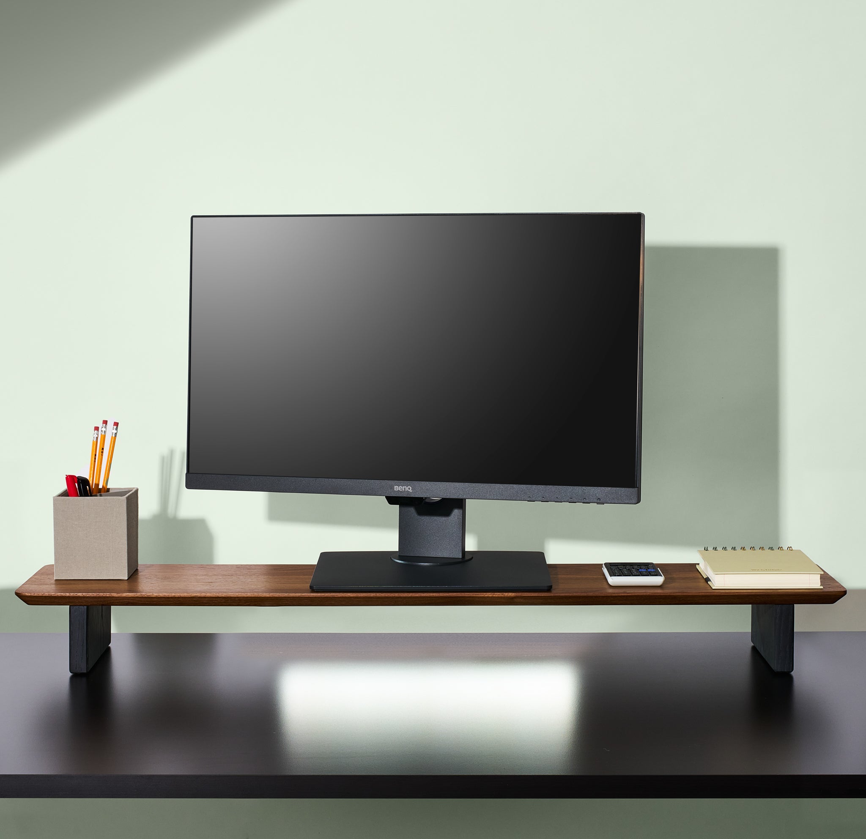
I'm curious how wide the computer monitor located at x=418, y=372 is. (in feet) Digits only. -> 1.8
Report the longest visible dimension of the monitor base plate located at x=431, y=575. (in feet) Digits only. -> 1.0
